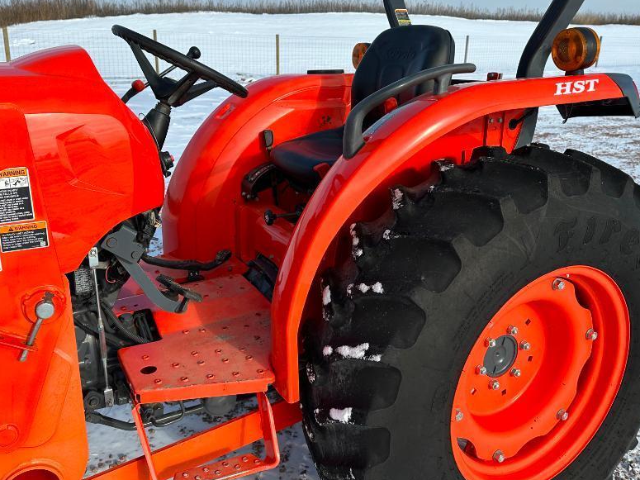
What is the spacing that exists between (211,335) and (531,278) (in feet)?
2.96

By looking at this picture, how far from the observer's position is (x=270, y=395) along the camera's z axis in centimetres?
197

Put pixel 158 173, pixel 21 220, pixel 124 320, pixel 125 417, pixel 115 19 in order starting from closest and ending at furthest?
pixel 21 220 → pixel 158 173 → pixel 124 320 → pixel 125 417 → pixel 115 19

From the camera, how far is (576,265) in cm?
166

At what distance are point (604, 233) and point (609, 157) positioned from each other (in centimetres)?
523

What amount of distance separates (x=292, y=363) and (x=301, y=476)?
660 mm

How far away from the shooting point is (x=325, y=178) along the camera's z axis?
1596 mm

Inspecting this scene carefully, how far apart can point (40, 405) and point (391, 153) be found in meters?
1.00

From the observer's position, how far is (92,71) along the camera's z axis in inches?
60.6

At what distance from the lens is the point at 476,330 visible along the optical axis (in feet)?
4.99

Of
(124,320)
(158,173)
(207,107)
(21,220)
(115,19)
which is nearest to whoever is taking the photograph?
(21,220)

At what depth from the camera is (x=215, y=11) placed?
24363 millimetres

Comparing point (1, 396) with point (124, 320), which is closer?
point (1, 396)

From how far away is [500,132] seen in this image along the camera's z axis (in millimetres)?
1901

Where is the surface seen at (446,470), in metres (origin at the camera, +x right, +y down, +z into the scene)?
(0.32, 0.58, 1.58)

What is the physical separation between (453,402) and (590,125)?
25.7ft

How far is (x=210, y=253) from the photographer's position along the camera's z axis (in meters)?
2.50

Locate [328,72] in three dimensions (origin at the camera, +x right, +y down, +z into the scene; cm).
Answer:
(4, -79, 289)

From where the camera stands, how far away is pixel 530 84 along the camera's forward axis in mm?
1730

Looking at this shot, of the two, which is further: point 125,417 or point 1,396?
point 125,417

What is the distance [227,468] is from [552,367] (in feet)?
3.35

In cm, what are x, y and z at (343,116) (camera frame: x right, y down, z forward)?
(11, -58, 289)

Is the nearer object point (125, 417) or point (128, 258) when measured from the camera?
point (128, 258)
